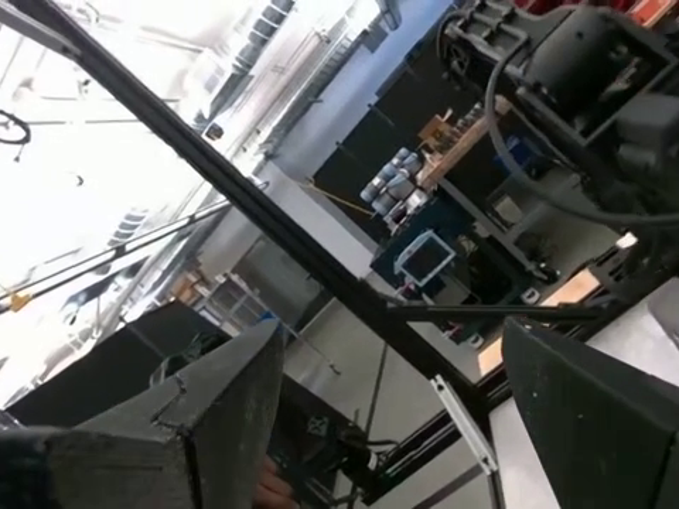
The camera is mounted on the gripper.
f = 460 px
**Question:** Depth of point <471, 328> from the viewer? No need to be exact.
**Answer:** Roughly 281cm.

**Question:** Camera distance of point <198, 81>? No need to be exact.
**Answer:** Roughly 387cm.

**Question:** Depth estimate for point <454, 33>, please. No need to be exact.
**Answer:** Roughly 46cm.

**Question:** So how far is point <471, 328> from point <198, 81>? No need to be exact.
**Answer:** Roughly 298cm.

**Question:** point <429, 69> further than 600cm from cam
**Answer:** Nope.

